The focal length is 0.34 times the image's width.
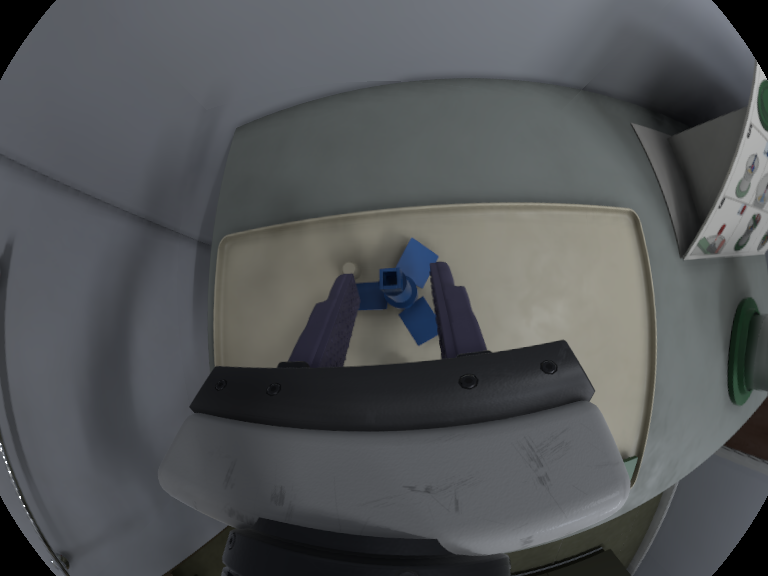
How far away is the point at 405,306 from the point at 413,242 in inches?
1.95

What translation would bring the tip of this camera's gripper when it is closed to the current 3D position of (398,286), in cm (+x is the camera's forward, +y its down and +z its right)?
(-1.7, 0.2, 0.2)

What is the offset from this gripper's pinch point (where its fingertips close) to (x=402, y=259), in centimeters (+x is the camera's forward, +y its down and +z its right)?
(4.3, -1.8, 0.8)

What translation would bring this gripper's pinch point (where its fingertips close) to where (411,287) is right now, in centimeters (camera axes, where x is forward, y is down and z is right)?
(3.4, 0.3, 1.4)

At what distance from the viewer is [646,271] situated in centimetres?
16.6

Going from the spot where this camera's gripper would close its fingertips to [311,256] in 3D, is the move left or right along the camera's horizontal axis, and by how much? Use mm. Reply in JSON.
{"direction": "left", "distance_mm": 70}

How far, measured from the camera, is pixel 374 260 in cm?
21.7

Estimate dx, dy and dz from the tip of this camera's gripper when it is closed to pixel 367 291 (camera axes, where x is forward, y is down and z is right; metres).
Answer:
(0.055, 0.006, -0.018)

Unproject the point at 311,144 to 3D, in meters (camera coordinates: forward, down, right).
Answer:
(0.252, -0.158, -0.080)

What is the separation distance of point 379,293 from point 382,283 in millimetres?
67

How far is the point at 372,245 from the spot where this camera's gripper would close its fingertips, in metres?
0.075

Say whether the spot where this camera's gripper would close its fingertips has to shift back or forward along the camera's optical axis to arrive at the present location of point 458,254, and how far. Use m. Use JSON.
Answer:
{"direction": "forward", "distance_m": 0.053}

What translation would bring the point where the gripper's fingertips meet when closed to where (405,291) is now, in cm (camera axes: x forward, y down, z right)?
(0.0, 0.5, 0.7)

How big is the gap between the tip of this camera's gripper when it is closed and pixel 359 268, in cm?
6.6

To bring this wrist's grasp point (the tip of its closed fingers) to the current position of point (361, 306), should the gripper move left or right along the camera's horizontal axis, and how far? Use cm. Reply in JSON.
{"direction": "left", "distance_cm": 2.2}

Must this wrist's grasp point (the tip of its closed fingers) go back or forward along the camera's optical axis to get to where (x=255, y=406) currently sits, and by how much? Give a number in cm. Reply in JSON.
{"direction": "back", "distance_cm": 9.4}

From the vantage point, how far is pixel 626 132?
192 mm

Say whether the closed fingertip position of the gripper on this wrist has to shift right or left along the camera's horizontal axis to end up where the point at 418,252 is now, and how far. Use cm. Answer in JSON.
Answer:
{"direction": "right", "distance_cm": 2.1}

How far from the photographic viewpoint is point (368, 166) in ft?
0.773

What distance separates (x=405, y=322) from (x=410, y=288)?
39 mm
